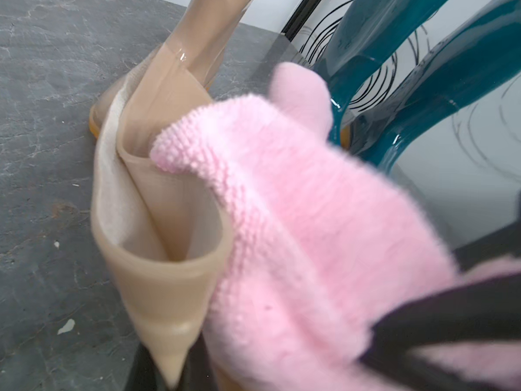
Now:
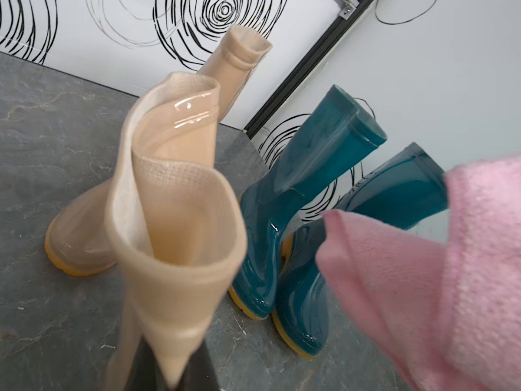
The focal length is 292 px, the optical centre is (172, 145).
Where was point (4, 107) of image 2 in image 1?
[24, 6]
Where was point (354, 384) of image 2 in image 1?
hidden
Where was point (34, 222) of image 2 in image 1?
[75, 111]
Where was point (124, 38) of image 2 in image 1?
out of view
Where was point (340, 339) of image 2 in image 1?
hidden
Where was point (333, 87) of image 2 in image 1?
out of view
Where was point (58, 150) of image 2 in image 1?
[88, 46]
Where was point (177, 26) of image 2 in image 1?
out of view
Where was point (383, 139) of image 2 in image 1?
out of view
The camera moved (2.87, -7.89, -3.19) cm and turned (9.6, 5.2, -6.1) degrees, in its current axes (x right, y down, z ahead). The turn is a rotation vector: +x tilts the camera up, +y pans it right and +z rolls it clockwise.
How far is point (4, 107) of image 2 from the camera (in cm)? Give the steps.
In image 1: (24, 6)
Lens distortion: small, but non-square pixels can throw off triangulation
Estimated depth ≈ 43.1 cm
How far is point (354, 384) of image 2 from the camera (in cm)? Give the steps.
In image 1: hidden, so can't triangulate
Estimated depth ≈ 43.7 cm
